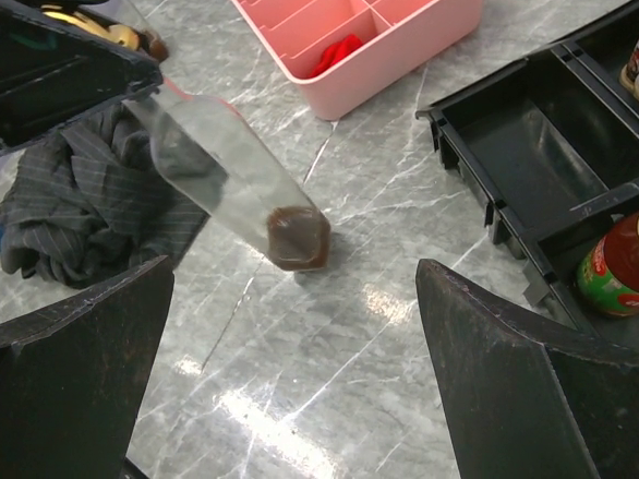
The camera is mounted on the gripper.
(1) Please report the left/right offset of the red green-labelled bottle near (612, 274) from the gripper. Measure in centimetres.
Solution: 19.9 right
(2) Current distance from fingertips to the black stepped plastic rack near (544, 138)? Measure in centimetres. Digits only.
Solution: 36.1
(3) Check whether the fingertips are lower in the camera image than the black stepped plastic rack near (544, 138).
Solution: yes
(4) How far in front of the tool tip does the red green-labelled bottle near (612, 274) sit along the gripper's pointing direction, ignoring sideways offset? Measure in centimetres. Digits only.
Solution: 6.4
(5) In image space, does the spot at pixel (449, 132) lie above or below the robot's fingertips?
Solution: above
